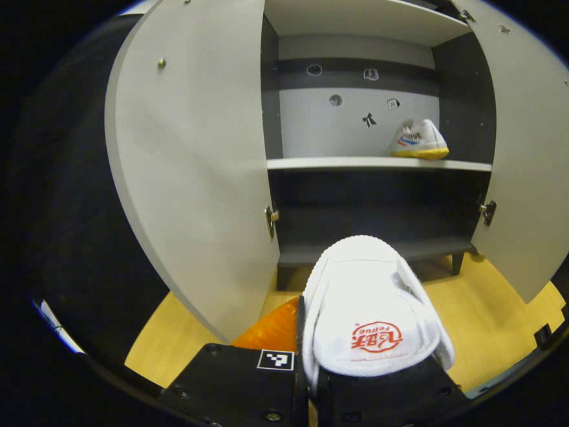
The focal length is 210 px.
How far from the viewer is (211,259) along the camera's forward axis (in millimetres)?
177

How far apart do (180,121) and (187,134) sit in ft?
0.046

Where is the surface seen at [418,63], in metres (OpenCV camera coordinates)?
(0.378, -0.527, 0.360)

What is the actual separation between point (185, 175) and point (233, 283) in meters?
0.138

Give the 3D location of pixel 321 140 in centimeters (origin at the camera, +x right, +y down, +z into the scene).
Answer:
(10.1, -23.7, 55.1)

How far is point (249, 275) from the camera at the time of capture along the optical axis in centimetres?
25.7

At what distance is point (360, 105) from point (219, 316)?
2.020 ft

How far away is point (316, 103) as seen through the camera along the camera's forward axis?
49.7cm

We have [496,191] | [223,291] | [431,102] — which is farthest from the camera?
[431,102]

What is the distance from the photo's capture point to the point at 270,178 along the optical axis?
36.3cm

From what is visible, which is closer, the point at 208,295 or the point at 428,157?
the point at 208,295

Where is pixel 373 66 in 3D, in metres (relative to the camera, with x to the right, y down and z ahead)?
(0.231, -0.480, 0.407)

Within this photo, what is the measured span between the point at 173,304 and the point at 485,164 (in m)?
0.805

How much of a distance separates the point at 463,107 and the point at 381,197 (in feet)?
1.304

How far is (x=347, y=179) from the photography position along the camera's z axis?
0.574 m

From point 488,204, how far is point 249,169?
451 millimetres

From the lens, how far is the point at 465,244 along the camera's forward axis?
0.317 meters

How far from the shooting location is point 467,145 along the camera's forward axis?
1.069ft

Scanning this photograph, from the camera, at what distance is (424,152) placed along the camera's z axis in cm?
26.1

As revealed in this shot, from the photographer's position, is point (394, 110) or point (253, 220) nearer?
point (253, 220)

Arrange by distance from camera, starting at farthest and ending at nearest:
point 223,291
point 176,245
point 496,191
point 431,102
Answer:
point 431,102
point 496,191
point 223,291
point 176,245

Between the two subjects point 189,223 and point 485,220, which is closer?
point 189,223

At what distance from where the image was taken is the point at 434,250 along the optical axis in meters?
0.331
